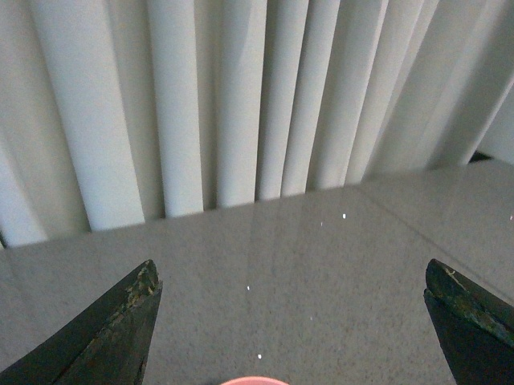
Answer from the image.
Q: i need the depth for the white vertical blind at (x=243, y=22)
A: 44.9 centimetres
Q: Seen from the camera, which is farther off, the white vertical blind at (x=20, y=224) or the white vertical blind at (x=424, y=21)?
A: The white vertical blind at (x=424, y=21)
